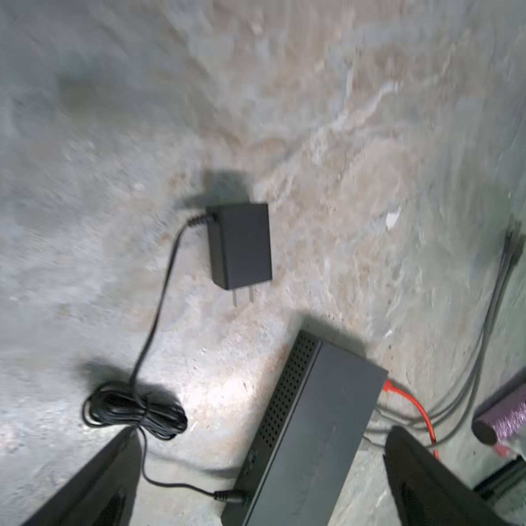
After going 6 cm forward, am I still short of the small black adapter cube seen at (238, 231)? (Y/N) Y
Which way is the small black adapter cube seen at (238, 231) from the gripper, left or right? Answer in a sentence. Aligning the TCP with the small black adapter cube seen at (238, 231) requires a shift to the left.
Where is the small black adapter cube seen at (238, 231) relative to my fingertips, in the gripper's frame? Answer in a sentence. The hand-frame displacement from the fingertips to the small black adapter cube seen at (238, 231) is 1.2 cm to the left, 2.7 cm up and 10.9 cm forward.
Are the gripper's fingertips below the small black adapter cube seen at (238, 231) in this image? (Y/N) Y.
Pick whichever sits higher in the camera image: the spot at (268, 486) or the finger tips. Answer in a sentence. In the camera image, the finger tips appear higher than the spot at (268, 486).
